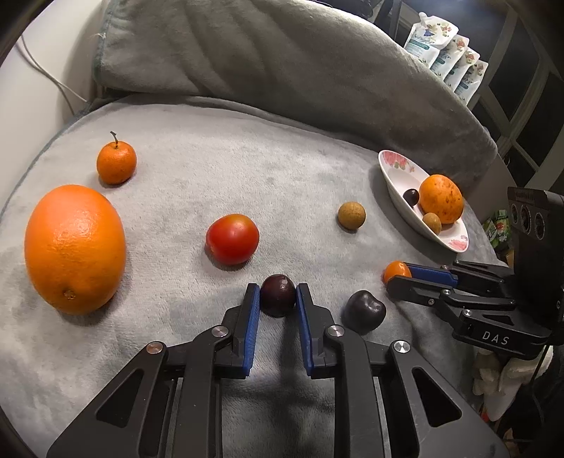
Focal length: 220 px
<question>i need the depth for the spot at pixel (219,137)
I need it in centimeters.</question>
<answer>21.4 centimeters</answer>
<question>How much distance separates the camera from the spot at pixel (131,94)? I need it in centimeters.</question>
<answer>20.7 centimeters</answer>
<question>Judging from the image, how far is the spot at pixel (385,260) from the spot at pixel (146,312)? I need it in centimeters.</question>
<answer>18.8 centimeters</answer>
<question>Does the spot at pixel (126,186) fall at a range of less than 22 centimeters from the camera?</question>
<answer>yep</answer>
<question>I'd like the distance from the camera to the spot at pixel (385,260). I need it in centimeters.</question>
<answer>17.9 centimeters</answer>
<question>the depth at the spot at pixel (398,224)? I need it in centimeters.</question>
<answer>22.1 centimeters</answer>
